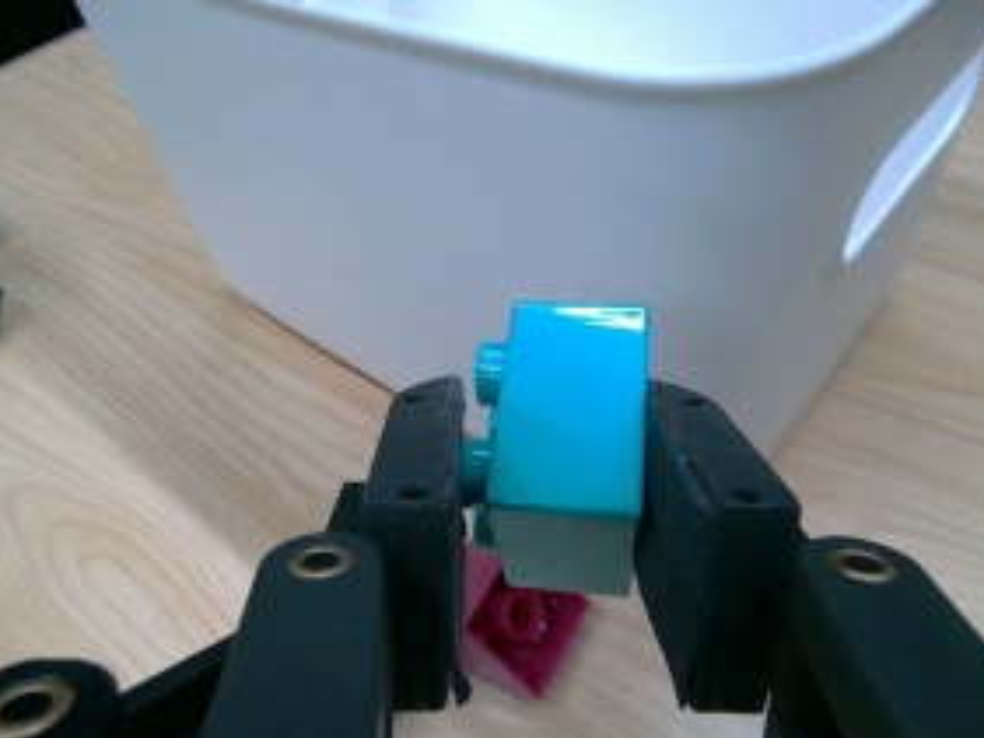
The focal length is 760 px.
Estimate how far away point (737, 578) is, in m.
0.075
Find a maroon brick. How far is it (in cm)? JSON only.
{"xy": [527, 634], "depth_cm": 20.2}
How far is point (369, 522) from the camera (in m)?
0.077
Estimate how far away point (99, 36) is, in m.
0.233
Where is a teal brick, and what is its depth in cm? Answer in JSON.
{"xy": [569, 449], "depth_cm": 9.7}
